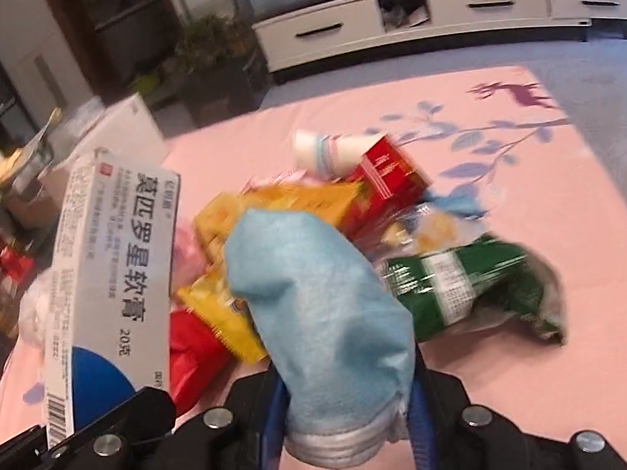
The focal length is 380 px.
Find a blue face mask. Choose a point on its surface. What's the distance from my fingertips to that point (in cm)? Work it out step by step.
Where the fingertips would meet: at (353, 354), depth ≈ 12.9 cm
Blue face mask: at (330, 317), depth ≈ 9.1 cm
Forward = object depth − fingertip depth = 9.1 − 12.9 = -3.8 cm
Right of the fingertips ≈ -0.6 cm
Down from the fingertips ≈ -2.0 cm
Total distance = √(forward² + right² + down²) = √((-3.8)² + (-0.6)² + (-2.0)²) = 4.3 cm
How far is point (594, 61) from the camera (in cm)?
137.9
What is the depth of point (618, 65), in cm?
132.0
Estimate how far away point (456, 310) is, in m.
0.183
